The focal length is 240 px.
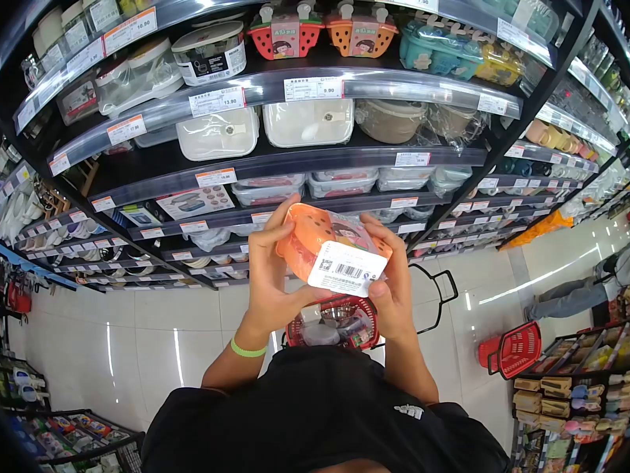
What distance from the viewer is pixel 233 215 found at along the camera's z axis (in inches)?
28.47

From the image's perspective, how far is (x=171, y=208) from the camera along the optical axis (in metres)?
0.629

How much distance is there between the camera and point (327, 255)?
0.723 ft

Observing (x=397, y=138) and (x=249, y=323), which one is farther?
(x=397, y=138)

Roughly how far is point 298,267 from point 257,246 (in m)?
0.051

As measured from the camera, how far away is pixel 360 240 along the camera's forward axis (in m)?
0.240

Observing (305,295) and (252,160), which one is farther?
(252,160)

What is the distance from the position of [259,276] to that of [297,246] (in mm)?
56

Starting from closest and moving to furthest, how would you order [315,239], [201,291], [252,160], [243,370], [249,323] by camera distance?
[315,239], [249,323], [243,370], [252,160], [201,291]

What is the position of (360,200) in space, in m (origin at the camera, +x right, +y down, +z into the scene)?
(0.144, -0.113, 0.758)

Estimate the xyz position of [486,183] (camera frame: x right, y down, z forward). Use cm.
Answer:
(59.6, -18.3, 67.5)

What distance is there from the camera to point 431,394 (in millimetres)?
326

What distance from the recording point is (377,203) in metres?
0.757

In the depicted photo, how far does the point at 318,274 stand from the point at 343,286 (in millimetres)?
31

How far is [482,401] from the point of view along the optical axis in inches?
46.66

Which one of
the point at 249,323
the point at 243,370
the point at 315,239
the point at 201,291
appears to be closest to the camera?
the point at 315,239

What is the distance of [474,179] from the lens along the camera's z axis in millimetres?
636

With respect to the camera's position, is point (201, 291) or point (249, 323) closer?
point (249, 323)

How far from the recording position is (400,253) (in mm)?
271

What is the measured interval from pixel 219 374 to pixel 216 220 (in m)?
0.493

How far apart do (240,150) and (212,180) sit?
0.096 meters

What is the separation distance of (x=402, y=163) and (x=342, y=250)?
16.20 inches

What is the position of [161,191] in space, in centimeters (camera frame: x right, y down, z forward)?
(-41.6, -11.6, 54.8)
